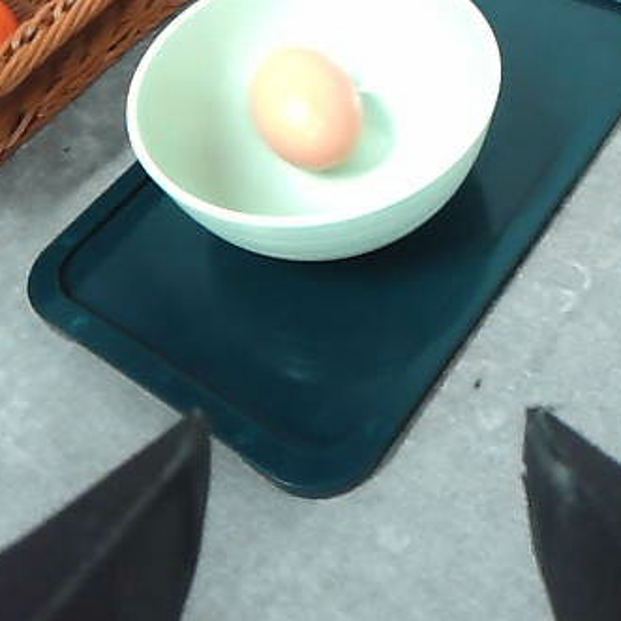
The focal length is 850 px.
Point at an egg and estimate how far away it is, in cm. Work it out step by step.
Position in the image: (306, 109)
Endpoints: (269, 145), (342, 72)
Size in pixels = √((342 − 269)² + (145 − 72)²) = 103 px
True size ≈ 4.1 cm
Depth = focal length × true size / size in pixels = 850 × 4.1 / 103 = 33.8 cm
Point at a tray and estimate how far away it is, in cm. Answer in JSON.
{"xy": [306, 363], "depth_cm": 30.3}
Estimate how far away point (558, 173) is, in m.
0.333
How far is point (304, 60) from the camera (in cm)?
33.4
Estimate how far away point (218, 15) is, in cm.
33.2
